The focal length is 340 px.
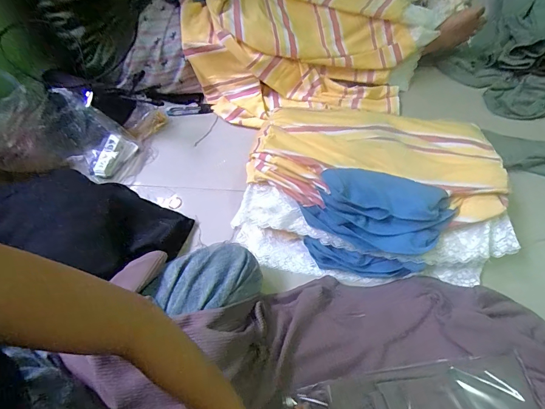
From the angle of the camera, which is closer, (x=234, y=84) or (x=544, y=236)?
(x=544, y=236)

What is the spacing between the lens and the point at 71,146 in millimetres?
719

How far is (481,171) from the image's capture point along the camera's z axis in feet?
1.739

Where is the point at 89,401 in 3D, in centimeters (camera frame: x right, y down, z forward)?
(-21.6, 23.3, 40.6)

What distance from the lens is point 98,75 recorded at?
768mm

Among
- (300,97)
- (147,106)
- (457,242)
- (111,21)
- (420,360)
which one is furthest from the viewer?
(300,97)

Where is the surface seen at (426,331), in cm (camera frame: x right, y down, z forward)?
(24.4, 20.0, 51.8)

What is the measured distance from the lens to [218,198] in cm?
72.0

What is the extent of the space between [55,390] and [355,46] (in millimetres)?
849

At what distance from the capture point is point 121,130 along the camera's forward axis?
76.0 centimetres

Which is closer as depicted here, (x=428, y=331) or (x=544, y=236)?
(x=428, y=331)

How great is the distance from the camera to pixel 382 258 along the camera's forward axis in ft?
1.831

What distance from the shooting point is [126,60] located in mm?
752

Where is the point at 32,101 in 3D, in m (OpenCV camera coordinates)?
(-0.455, -0.196, 0.674)

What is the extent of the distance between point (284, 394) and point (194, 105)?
0.675 metres

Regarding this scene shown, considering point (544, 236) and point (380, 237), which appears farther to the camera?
point (544, 236)

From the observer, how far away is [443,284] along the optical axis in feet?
1.831

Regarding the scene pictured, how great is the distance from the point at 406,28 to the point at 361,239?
0.564 meters

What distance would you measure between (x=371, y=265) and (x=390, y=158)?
7.16 inches

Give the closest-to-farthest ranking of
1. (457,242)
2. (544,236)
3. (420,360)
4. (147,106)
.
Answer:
(420,360) → (457,242) → (544,236) → (147,106)

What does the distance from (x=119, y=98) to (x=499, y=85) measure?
2.952 feet

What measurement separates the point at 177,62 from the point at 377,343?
720 millimetres

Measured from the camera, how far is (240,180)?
729 mm
